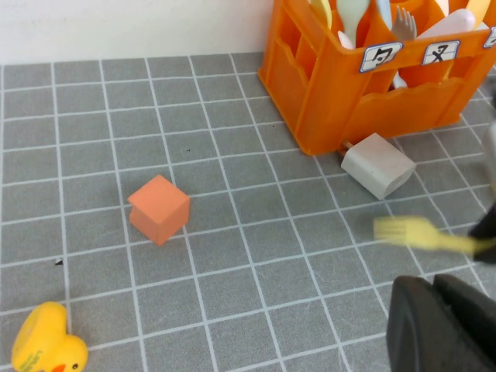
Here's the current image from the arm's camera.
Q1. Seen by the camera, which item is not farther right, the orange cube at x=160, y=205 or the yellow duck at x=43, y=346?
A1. the yellow duck

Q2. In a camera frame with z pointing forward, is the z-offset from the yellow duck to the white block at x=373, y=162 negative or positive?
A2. positive

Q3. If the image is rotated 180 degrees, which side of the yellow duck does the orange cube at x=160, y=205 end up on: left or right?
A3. left

